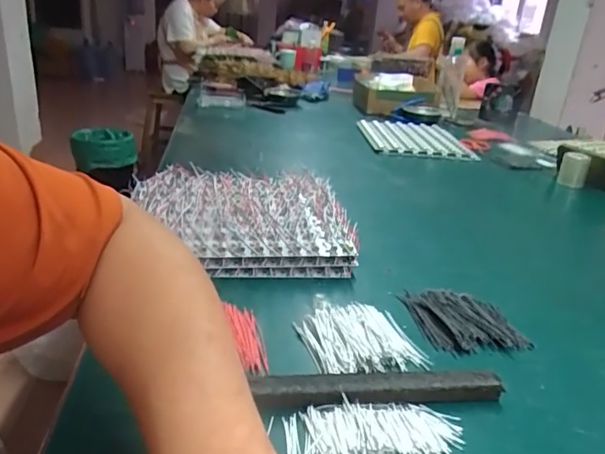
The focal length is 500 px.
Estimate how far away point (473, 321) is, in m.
0.53
